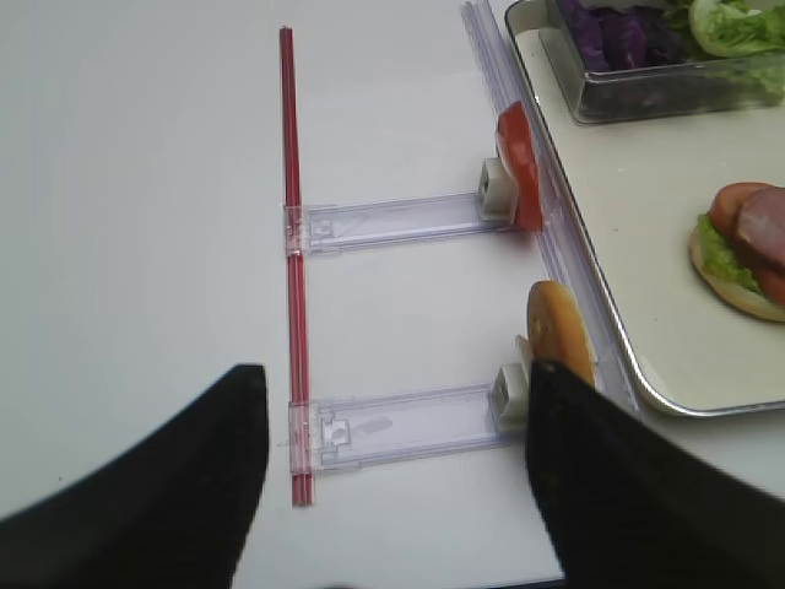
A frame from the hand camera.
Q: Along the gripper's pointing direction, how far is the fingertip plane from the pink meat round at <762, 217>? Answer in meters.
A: roughly 0.238 meters
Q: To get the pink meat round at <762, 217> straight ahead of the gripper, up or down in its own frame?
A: down
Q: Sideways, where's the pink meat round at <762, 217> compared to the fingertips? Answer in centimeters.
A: 21.8 centimeters right
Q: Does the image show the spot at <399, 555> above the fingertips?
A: no
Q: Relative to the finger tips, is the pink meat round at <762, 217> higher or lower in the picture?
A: higher
